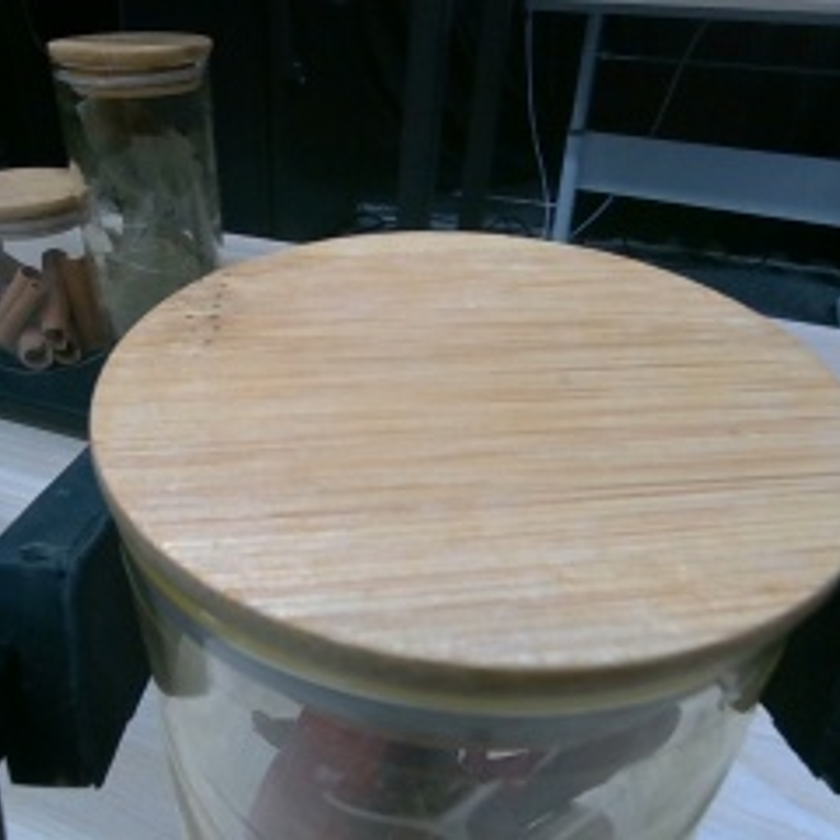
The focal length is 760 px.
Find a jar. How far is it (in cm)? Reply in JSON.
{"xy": [131, 78], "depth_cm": 29.8}
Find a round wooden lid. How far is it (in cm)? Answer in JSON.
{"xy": [484, 467], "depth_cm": 6.6}
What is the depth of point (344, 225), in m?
2.299
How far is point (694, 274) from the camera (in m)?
2.088
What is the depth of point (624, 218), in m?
2.200
